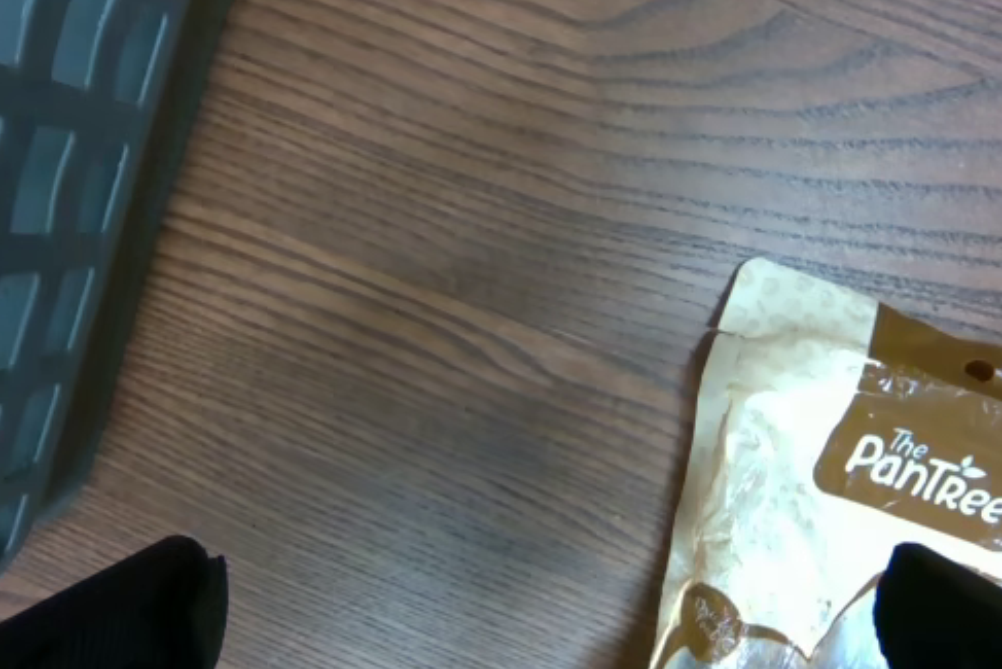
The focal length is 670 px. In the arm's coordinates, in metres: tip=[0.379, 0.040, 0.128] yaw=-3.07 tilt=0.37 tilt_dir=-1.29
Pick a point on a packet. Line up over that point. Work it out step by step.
Packet: pixel (889, 433)
Spot straight below the gripper: (562, 404)
Gap right in the picture: about 0.099 m
Gap up in the picture: about -0.002 m
Picture right, in the arm's axes = (cos(yaw), sin(yaw)) = (cos(-3.07), sin(-3.07)) = (-0.997, -0.072)
Picture up, in the arm's axes = (-sin(yaw), cos(yaw)) = (0.072, -0.997)
Move = gap right * picture right + gap up * picture up = 0.099 * (-0.997, -0.072) + (-0.002) * (0.072, -0.997) = (-0.099, -0.005) m
New position = tip + move = (0.379, 0.040) + (-0.099, -0.005) = (0.280, 0.035) m
Distance to move = sqrt((-0.099)^2 + (-0.005)^2) = 0.099 m
Already lined up (within 0.02 m)? 0.099 >= 0.02, so no
